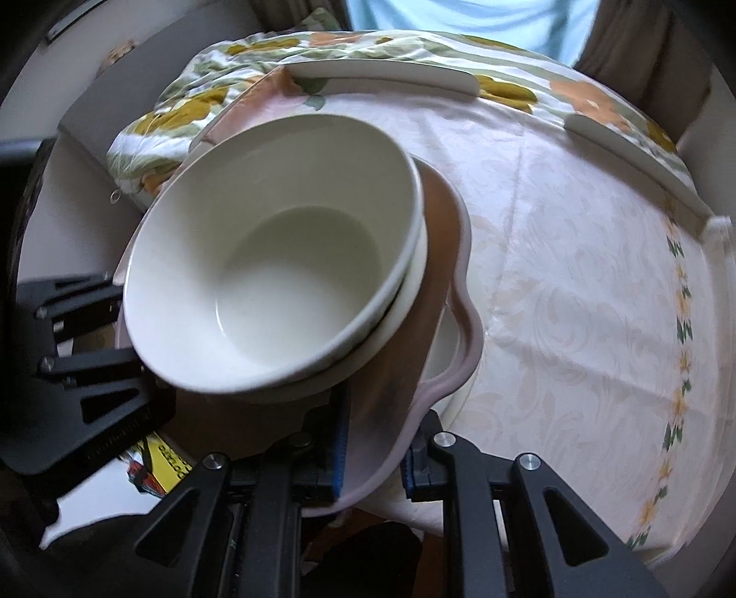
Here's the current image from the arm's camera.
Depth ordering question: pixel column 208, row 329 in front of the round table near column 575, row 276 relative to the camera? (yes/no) yes
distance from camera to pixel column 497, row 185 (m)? The distance from the camera to pixel column 497, row 185 is 0.196 m.
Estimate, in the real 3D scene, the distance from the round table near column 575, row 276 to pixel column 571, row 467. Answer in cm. The distance separating the round table near column 575, row 276 and pixel column 571, row 467 is roughly 13.5 cm.
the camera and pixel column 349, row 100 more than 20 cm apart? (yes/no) yes
